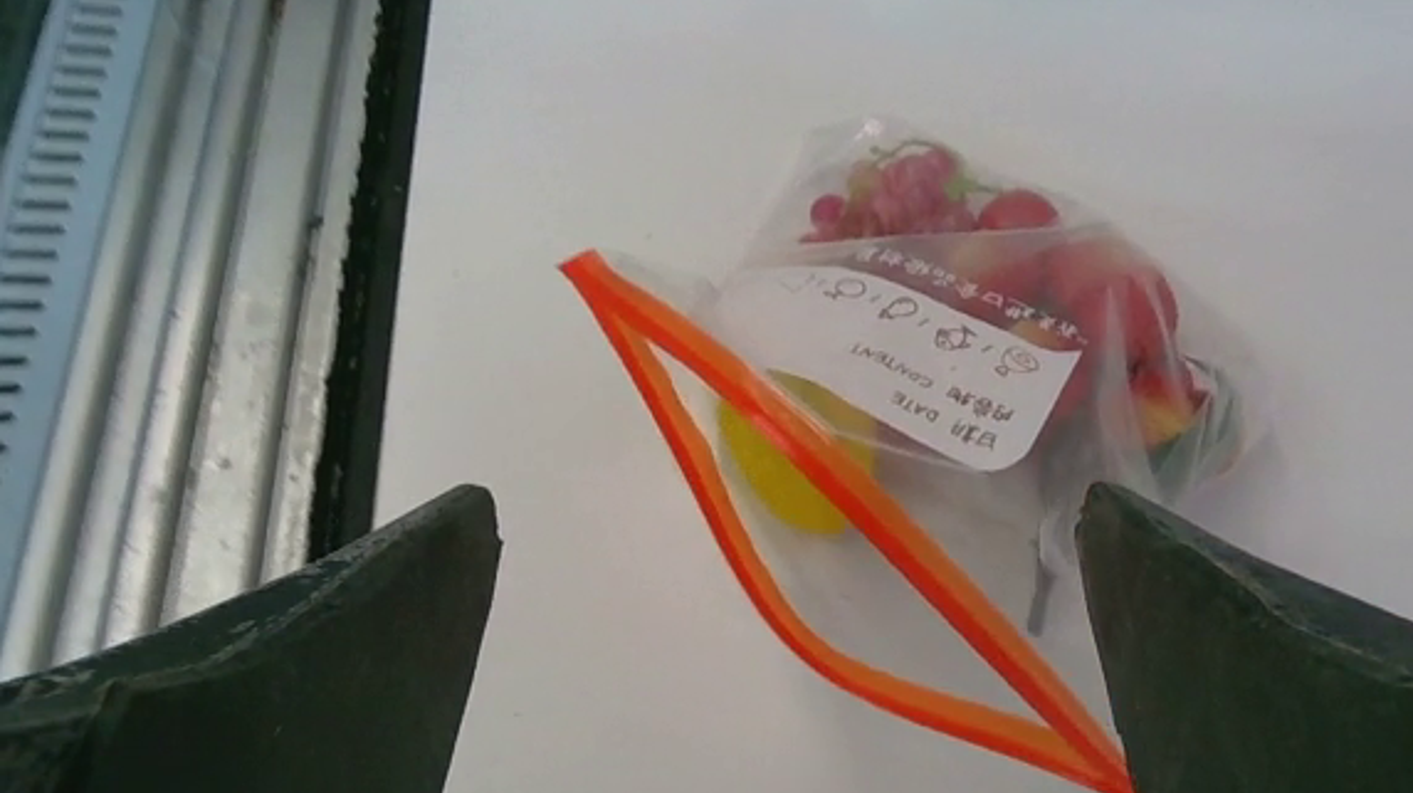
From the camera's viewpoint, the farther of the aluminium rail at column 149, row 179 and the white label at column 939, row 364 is the aluminium rail.
